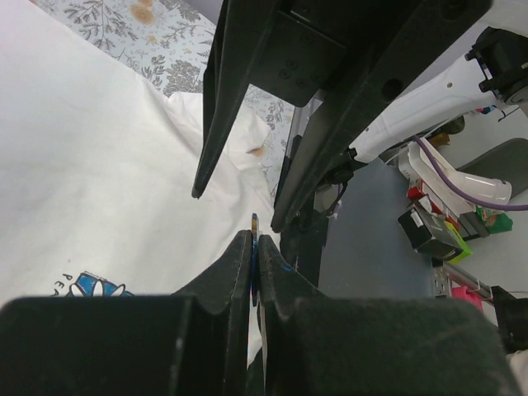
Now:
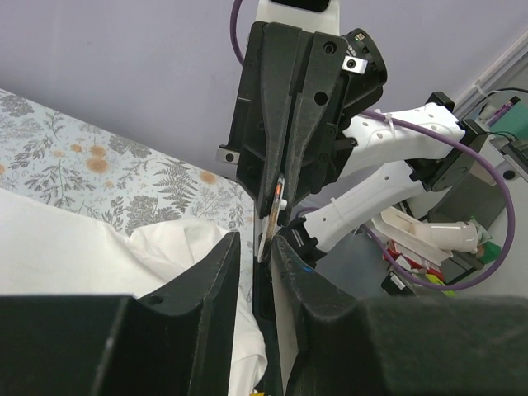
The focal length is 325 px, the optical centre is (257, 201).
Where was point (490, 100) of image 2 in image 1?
out of view
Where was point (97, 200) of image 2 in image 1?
[138, 53]
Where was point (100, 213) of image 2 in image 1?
[140, 66]
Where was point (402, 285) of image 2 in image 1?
[420, 223]
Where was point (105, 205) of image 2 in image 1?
[145, 59]
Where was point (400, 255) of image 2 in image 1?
[425, 195]
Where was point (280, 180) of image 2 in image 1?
moved
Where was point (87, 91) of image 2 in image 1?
out of view
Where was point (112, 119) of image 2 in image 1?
out of view
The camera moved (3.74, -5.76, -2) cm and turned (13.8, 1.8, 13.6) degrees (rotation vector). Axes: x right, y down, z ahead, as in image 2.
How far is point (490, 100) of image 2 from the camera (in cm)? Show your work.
Same point in image 1: out of view, so can't triangulate
Estimated depth ≈ 68.3 cm
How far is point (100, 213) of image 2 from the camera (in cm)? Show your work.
Same point in image 1: (140, 66)
Lens distortion: small
Without the rotation = (140, 66) rotated by (-13.8, -1.8, -13.6) degrees = (117, 179)
Shift in y = 179 − 213 = -34 px
Pixels from centre = 179 − 201 = -22 px
Depth = (focal length × move down − pixels from centre × move ahead) / shift = (325 × (-5.76) − (-22) × (-2)) / (-34) = (-1872 − 44) / (-34) = -1916 / (-34) = 56.4 cm
